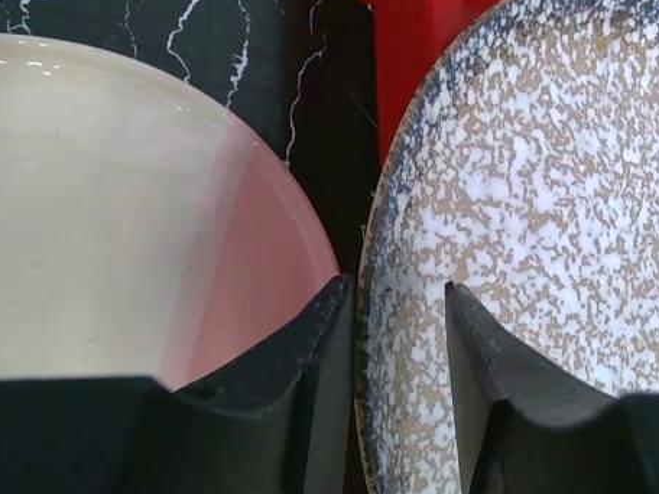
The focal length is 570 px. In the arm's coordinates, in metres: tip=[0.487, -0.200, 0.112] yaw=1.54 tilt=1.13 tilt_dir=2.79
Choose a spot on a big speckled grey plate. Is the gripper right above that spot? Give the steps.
Big speckled grey plate: at (600, 265)
Going straight down, the gripper lands at: (395, 298)
Gap right in the picture: about 0.095 m
Gap up in the picture: about 0.015 m
Picture right, in the arm's axes = (cos(yaw), sin(yaw)) = (cos(1.54), sin(1.54)) = (0.031, 1.000)
Picture up, in the arm's axes = (-sin(yaw), cos(yaw)) = (-1.000, 0.031)
Move = gap right * picture right + gap up * picture up = 0.095 * (0.031, 1.000) + 0.015 * (-1.000, 0.031) = (-0.012, 0.095) m
New position = tip + move = (0.487, -0.200) + (-0.012, 0.095) = (0.475, -0.105) m
Length of the move = sqrt((-0.012)^2 + 0.095^2) = 0.096 m
Lined up (within 0.02 m)? 0.096 >= 0.02, so no
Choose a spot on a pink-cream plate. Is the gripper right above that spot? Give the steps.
Pink-cream plate: at (96, 236)
Going straight down, the gripper lands at: (395, 298)
Gap right in the picture: about -0.067 m
Gap up in the picture: about 0.022 m
Picture right, in the arm's axes = (cos(yaw), sin(yaw)) = (cos(1.54), sin(1.54)) = (0.031, 1.000)
Picture up, in the arm's axes = (-sin(yaw), cos(yaw)) = (-1.000, 0.031)
Move = gap right * picture right + gap up * picture up = -0.067 * (0.031, 1.000) + 0.022 * (-1.000, 0.031) = (-0.024, -0.066) m
New position = tip + move = (0.487, -0.200) + (-0.024, -0.066) = (0.463, -0.266) m
Length of the move = sqrt((-0.024)^2 + (-0.066)^2) = 0.070 m
Lined up (within 0.02 m)? 0.070 >= 0.02, so no
